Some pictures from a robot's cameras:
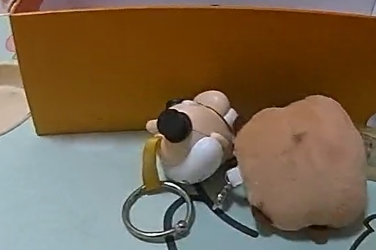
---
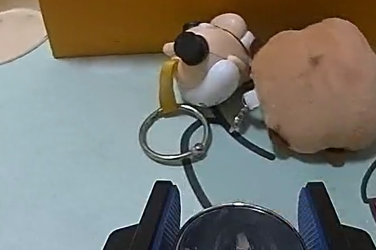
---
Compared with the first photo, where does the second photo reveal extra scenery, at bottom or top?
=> bottom
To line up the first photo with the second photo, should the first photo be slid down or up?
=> up
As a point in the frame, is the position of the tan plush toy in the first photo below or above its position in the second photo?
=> below
